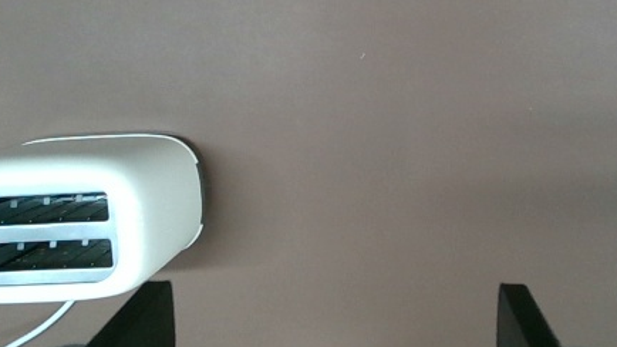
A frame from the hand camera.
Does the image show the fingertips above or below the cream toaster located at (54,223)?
below
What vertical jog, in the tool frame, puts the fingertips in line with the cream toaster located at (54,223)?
0.072 m down
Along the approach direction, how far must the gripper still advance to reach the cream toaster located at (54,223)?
0.329 m
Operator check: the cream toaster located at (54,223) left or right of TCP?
left
